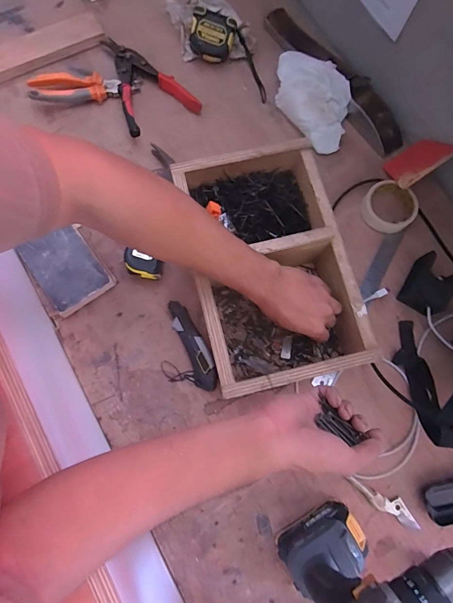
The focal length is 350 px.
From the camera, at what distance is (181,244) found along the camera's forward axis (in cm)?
35.1

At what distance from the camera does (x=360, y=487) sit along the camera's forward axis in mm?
509

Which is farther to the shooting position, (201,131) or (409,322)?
(201,131)

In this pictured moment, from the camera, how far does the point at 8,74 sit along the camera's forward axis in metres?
0.655

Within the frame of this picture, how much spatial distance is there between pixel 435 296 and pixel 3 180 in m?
0.566

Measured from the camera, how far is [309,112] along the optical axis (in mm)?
621

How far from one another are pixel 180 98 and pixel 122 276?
36.6 centimetres

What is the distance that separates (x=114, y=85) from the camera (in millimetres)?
646

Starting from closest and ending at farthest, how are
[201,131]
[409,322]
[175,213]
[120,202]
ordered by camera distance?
[120,202] < [175,213] < [409,322] < [201,131]

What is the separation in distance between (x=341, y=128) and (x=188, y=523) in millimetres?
701

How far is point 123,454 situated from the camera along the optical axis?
316 millimetres

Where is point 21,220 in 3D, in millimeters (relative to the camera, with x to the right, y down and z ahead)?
(-140, -55, 236)

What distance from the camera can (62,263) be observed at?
565mm

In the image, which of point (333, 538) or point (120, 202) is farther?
point (333, 538)

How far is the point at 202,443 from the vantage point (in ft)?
1.021

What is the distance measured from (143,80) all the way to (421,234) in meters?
0.596

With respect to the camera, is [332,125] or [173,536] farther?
[332,125]

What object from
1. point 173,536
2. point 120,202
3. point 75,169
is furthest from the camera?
point 173,536

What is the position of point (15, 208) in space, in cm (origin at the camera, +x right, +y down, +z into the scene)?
(-13.9, -6.2, 22.9)

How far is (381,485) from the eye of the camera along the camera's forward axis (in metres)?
0.520

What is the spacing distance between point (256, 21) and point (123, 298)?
2.051ft

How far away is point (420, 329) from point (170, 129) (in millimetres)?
571

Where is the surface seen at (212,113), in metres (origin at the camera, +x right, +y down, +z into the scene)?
(-0.027, -0.363, 0.670)
